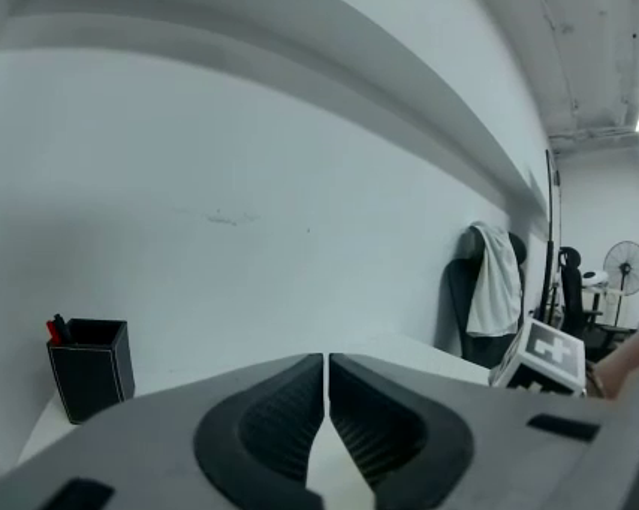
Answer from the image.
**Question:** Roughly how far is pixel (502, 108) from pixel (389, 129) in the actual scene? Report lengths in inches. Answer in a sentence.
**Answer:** Pixel (502, 108) and pixel (389, 129) sit about 27.5 in from each other.

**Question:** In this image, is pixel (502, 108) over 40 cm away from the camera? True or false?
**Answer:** True.

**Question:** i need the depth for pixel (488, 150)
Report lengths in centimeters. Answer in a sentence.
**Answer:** Looking through the camera, pixel (488, 150) is about 78.2 cm away.

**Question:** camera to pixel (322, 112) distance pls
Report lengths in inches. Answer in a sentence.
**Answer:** Pixel (322, 112) sits 18.4 in from the camera.

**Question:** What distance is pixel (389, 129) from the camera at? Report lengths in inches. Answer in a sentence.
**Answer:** From where the picture was taken, pixel (389, 129) is about 23.1 in away.

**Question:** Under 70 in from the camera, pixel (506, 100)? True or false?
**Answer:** True.

